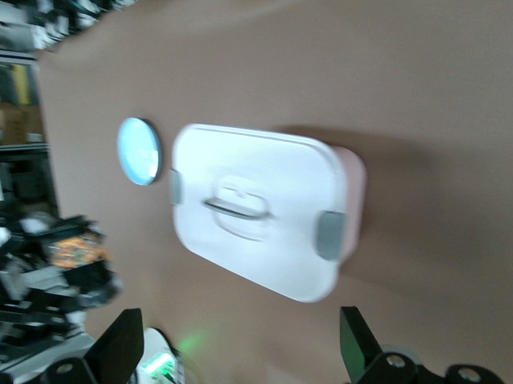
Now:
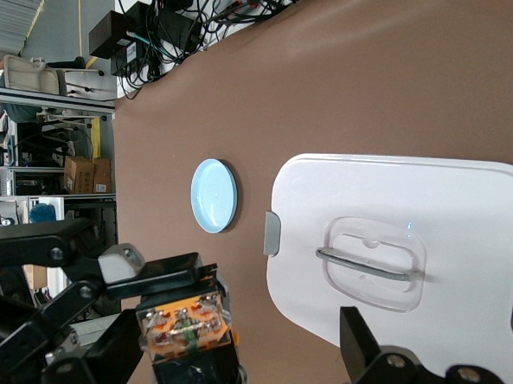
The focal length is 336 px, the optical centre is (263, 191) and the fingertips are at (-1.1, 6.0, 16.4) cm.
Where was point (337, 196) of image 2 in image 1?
[219, 159]
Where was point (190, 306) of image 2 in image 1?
[79, 243]
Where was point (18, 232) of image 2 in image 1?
out of view
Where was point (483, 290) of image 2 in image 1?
[301, 224]
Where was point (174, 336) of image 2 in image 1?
[72, 257]
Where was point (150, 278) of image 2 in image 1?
[54, 229]
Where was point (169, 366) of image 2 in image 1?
[71, 272]
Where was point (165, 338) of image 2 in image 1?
[67, 259]
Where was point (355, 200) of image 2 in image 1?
[230, 162]
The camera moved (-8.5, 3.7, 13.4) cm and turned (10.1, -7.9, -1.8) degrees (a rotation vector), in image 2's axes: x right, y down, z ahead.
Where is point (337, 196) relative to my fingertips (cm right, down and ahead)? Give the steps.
Same point in image 1: (219, 159)
Lens distortion: small
Without the rotation = (219, 159) rotated by (-10.1, 7.9, 1.8) degrees = (266, 218)
Shift in x = 266 - 337 = -71 px
Pixels from centre = 266 - 263 = 3 px
Depth = (focal length · move right - pixels from centre · move ahead) / shift = (336 · (-8.5) - 3 · 13.4) / (-71) = (-2856 - 40.2) / (-71) = -2896.2 / (-71) = 40.8 cm
Right of the camera = (x - centre x) · depth / focal length = (337 - 263) · 40.8 / 336 = 9.0 cm
Down from the camera = (y - centre y) · depth / focal length = (196 - 191) · 40.8 / 336 = 0.6 cm
From the fingertips = (right, down, depth) - fingertips = (9.0, 0.6, 40.8) - (-1.1, 6.0, 16.4) = (10.1, -5.4, 24.4) cm
Would the fingertips close on that exact spot? no
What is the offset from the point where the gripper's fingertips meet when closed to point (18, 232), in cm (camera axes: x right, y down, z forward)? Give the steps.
Same point in image 1: out of view, so can't triangulate
Estimated depth ≈ 15.1 cm
Right of the camera = (x - centre x) · depth / focal length = (18 - 263) · 15.1 / 336 = -11.0 cm
Down from the camera = (y - centre y) · depth / focal length = (232 - 191) · 15.1 / 336 = 1.8 cm
From the fingertips = (right, down, depth) - fingertips = (-11.0, 1.8, 15.1) - (-1.1, 6.0, 16.4) = (-9.9, -4.2, -1.3) cm
Would the fingertips close on that exact spot? no
